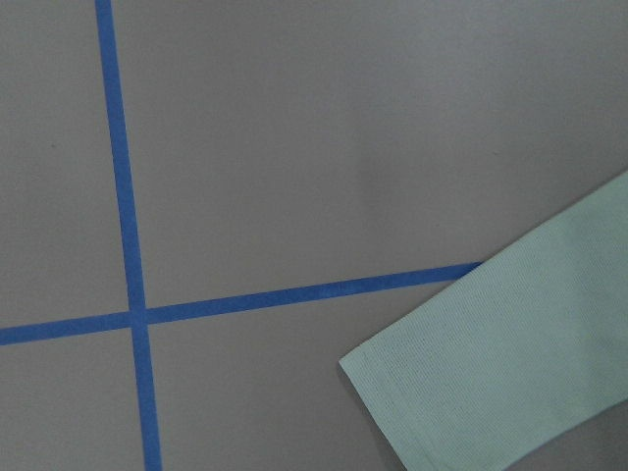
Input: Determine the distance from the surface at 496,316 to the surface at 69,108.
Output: about 0.316 metres
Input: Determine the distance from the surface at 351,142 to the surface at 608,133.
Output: about 0.202 metres
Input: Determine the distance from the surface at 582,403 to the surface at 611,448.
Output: about 0.042 metres
